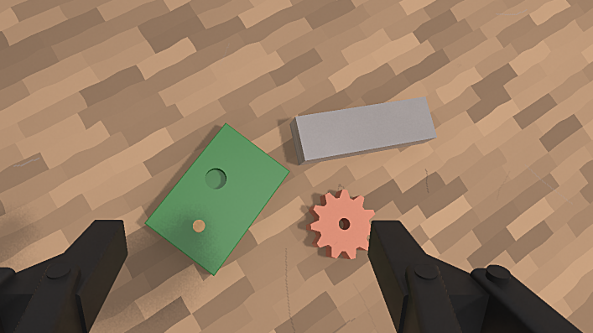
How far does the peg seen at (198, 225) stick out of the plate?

1cm.

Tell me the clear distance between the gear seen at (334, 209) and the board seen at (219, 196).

2cm.

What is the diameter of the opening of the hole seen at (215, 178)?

1cm.

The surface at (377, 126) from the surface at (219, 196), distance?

9cm.

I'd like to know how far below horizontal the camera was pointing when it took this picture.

73 deg.

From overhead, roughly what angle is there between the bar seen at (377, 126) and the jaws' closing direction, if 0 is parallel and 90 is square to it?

12 deg.

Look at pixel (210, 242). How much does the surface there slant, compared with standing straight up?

90 deg.

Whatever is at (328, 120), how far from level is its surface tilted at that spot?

0 deg.

